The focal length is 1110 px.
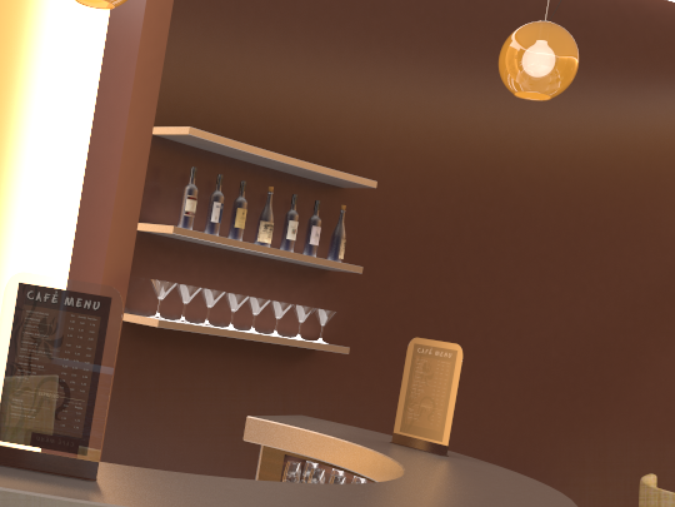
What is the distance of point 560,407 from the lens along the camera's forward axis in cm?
690

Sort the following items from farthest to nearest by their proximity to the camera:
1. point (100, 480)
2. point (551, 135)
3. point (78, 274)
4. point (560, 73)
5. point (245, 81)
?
point (551, 135) > point (78, 274) > point (245, 81) > point (560, 73) > point (100, 480)

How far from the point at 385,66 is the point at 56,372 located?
4.12 m

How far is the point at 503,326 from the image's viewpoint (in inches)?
263

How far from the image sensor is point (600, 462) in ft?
23.1

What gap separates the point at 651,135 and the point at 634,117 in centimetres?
17

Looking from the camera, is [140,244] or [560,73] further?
[140,244]

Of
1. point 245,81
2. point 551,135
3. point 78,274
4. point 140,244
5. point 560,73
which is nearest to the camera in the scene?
point 560,73

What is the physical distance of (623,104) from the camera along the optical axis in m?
7.05

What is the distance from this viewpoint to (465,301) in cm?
654

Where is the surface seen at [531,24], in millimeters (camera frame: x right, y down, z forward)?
(726, -858, 4374)

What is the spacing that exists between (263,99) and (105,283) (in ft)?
4.04

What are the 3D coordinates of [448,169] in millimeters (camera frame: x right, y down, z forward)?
(618, -468, 6437)

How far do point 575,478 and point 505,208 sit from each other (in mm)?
1746

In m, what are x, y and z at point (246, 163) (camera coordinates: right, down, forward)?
(-0.45, -0.45, 5.55)

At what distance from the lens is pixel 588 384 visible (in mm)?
6982

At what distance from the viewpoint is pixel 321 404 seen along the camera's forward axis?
236 inches

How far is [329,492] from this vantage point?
2705mm

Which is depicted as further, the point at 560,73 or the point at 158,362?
the point at 158,362

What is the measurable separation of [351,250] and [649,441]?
250 cm

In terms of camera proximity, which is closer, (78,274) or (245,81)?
(245,81)

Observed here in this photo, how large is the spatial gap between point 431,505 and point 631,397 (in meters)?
4.61

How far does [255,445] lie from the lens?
5.71 meters
